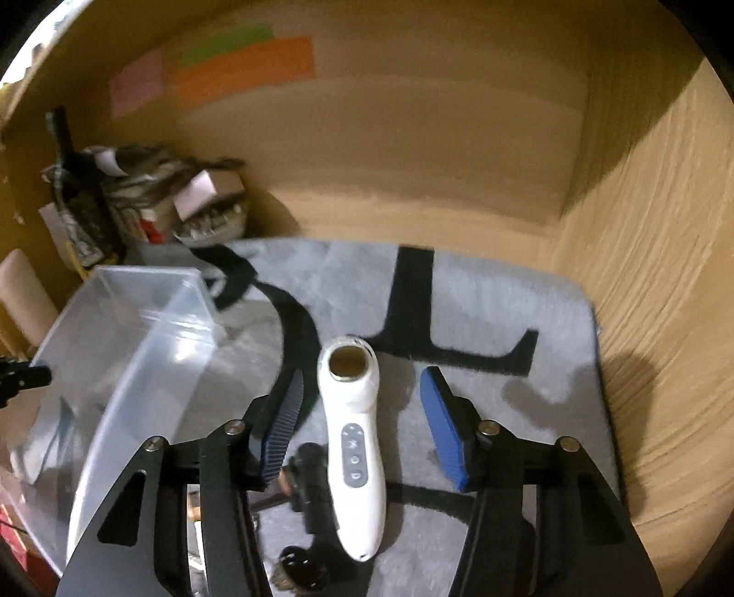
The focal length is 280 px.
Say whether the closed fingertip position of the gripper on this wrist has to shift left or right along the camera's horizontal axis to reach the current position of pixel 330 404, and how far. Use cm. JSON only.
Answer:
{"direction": "left", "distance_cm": 2.0}

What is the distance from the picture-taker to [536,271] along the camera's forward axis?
0.28 meters

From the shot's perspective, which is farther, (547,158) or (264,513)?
(547,158)

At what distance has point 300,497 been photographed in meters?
0.14

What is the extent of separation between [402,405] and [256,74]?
1.277 ft

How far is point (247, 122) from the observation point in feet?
0.95

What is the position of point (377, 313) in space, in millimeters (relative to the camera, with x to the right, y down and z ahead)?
(16, 8, 261)

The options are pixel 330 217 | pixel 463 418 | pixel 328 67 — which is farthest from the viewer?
pixel 330 217

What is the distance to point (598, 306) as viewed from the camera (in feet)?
0.69

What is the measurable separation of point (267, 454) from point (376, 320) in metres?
0.19

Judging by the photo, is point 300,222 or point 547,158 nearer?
point 547,158

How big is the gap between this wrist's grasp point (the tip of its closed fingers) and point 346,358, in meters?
0.07

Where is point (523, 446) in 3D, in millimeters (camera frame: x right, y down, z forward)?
(48, 42, 66)

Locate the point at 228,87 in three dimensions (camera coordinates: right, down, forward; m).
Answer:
(-0.169, -0.279, 0.254)

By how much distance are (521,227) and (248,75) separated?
0.40 metres

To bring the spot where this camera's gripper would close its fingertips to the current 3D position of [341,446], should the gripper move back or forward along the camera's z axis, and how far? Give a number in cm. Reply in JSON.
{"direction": "forward", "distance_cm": 3.2}

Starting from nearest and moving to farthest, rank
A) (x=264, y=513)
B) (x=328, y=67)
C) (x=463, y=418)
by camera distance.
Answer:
(x=463, y=418), (x=264, y=513), (x=328, y=67)

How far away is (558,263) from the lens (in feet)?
0.98

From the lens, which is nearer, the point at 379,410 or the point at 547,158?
the point at 379,410

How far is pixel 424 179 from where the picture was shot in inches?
12.41

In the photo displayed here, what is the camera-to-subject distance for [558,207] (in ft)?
0.94

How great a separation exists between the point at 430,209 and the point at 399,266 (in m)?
0.10

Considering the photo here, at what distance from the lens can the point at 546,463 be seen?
6.0 cm

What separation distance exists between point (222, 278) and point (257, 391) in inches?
6.20

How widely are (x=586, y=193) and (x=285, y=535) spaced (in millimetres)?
417

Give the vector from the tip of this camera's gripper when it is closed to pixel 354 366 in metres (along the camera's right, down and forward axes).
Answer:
(-0.005, 0.005, 0.060)

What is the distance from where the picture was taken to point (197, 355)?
0.747ft
